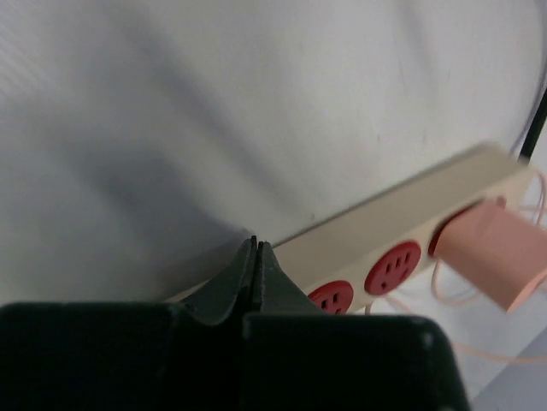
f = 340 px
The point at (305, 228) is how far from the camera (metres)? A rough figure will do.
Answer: Roughly 0.17 m.
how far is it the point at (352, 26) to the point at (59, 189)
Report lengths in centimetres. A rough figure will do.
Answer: Roughly 12 cm.
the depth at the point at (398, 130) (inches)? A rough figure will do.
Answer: Roughly 7 in.
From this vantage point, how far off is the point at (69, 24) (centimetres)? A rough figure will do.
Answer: Roughly 9 cm.
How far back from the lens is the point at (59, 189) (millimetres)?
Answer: Roughly 109 mm.
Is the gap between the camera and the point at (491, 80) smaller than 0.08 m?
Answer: No.
